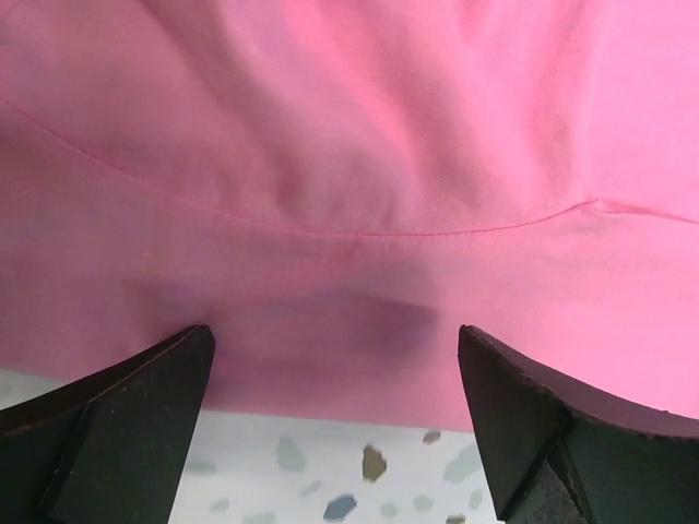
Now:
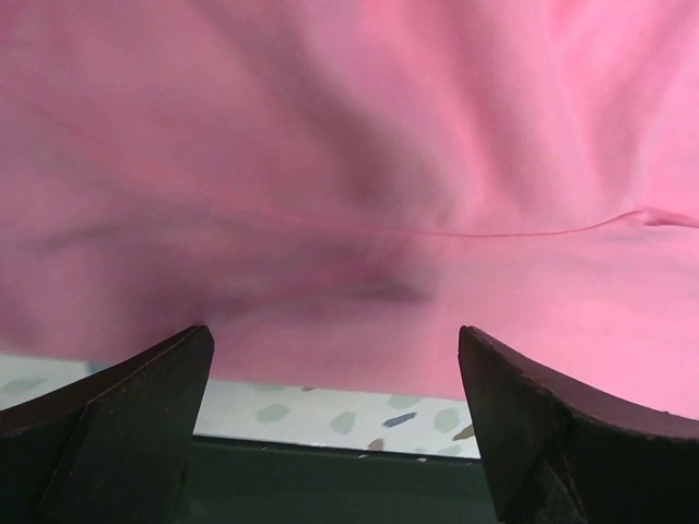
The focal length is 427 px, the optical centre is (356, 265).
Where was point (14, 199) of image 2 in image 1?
out of view
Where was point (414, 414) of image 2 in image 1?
out of view
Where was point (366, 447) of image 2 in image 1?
out of view
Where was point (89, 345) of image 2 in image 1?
out of view
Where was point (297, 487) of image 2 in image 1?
out of view
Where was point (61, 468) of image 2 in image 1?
on the gripper
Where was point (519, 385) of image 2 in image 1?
on the gripper
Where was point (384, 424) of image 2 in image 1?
out of view
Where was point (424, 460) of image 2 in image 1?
out of view
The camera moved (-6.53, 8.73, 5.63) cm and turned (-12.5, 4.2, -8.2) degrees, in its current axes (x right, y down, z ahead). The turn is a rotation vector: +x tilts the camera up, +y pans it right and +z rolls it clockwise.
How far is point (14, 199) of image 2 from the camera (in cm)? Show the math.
Same point in image 1: out of view, so can't triangulate
Depth by eye ≈ 11.8 cm
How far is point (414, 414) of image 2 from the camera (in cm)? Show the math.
Same point in image 1: out of view, so can't triangulate
Depth by eye ≈ 20.7 cm
